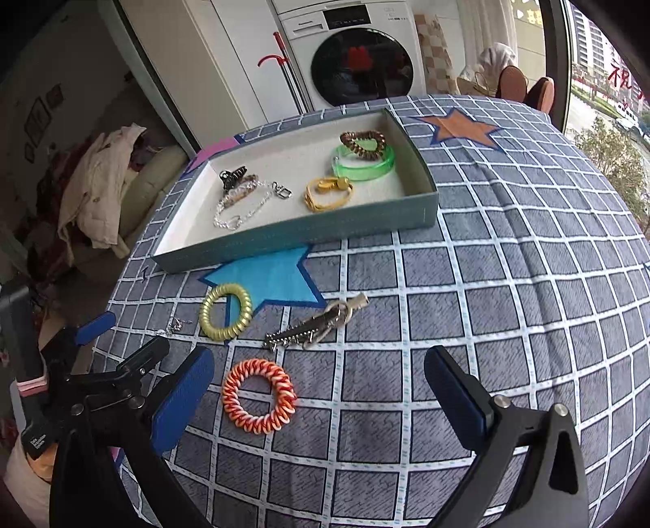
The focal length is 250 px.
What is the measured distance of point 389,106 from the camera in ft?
1.180

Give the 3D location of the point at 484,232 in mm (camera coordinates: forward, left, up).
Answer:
(172, -138, 37)

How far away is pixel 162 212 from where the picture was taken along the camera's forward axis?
1.217ft

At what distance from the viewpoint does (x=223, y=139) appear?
94.5 centimetres

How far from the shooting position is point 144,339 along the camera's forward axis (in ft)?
0.704

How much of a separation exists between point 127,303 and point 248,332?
0.220 metres

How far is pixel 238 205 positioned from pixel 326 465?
276 millimetres

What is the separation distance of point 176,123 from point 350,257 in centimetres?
115.6

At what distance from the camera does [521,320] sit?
12.6 centimetres

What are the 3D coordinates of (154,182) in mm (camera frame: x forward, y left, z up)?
(794, 658, 379)

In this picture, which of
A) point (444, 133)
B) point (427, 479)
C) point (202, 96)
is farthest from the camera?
point (202, 96)

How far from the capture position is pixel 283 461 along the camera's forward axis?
0.124 metres

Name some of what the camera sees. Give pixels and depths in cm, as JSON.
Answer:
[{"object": "checked desk", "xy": [508, 284], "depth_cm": 14.2}, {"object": "orange coil", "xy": [259, 401], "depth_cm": 15.1}, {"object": "tray", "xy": [325, 228], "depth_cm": 19.6}]

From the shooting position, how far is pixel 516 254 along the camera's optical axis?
0.151m

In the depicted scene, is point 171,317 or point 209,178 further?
point 209,178

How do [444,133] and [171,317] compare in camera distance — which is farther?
[444,133]

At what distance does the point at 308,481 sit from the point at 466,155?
34.3 centimetres

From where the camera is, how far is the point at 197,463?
0.432 feet
